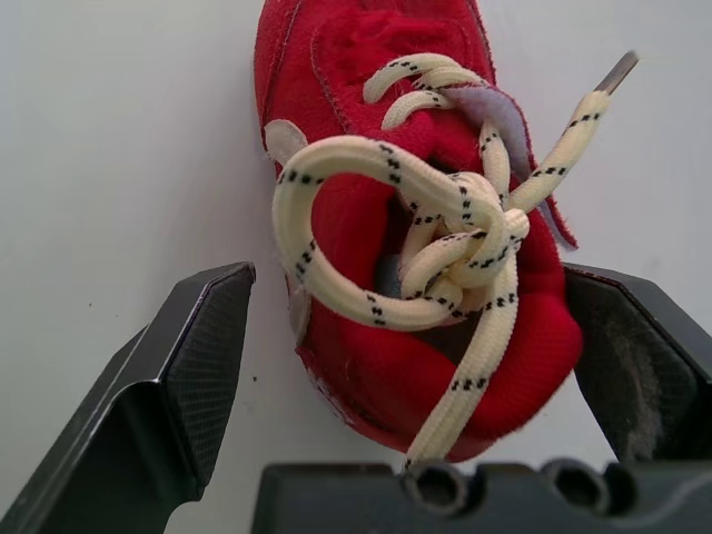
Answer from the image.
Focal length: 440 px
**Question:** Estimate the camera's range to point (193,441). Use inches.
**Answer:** ~2.6 inches

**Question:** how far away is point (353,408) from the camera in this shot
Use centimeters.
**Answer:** ~8.8 centimeters

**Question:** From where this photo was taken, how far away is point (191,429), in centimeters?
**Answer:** ~6.5 centimeters

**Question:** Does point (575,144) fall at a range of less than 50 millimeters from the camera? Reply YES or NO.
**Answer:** NO

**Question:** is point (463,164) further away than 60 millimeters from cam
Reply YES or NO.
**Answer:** YES

